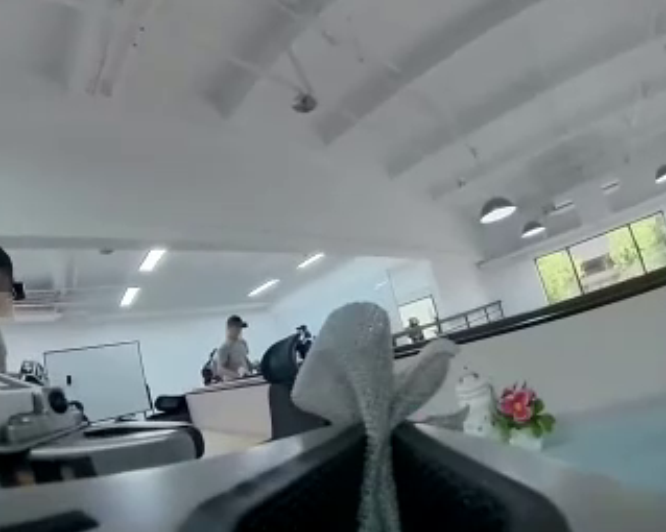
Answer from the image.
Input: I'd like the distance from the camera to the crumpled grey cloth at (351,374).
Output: approx. 0.10 m
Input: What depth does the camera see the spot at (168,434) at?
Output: approx. 0.17 m
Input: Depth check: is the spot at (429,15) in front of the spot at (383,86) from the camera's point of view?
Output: yep
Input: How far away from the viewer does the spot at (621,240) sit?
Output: approx. 3.88 m
